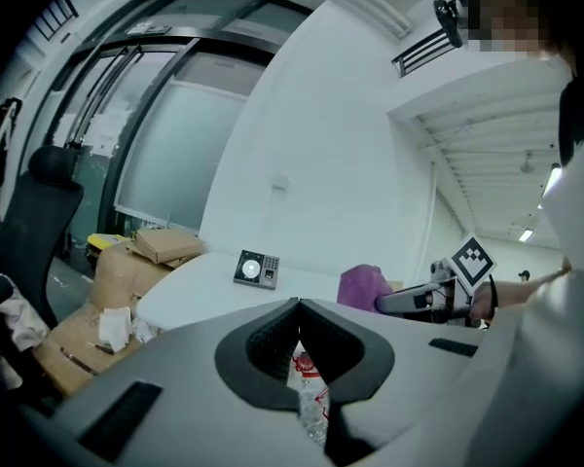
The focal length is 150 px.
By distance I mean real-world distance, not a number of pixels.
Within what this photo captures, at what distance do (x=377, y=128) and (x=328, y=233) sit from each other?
1.107 m

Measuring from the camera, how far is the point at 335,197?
996 mm

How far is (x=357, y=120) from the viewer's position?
0.985m

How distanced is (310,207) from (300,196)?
0.101m

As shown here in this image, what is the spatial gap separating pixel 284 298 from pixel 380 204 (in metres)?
1.145

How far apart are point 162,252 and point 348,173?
119.1 centimetres

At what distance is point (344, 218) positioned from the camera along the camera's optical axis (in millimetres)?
1043

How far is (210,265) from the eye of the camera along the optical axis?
22.80 inches

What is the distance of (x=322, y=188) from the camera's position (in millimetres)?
957

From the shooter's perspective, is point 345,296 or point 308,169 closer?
point 345,296

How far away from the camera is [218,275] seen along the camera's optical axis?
506 mm

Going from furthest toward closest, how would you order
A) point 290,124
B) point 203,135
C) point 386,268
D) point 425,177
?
point 425,177 > point 386,268 > point 203,135 > point 290,124

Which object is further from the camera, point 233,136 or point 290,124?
point 290,124

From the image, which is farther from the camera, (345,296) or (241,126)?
(241,126)

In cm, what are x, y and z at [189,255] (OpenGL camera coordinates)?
(-46.1, -9.9, -58.4)

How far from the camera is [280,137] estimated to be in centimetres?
82.3

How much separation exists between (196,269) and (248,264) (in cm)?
20.5

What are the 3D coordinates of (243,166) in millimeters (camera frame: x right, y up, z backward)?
(-278, 382, -780)

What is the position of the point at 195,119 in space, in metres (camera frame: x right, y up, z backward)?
(-0.806, 0.938, -0.900)

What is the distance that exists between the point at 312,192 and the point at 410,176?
1.281 m

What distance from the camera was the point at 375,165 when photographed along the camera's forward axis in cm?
109.3

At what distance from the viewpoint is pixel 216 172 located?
2.387 feet

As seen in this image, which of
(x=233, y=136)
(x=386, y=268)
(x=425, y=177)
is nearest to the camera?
(x=233, y=136)
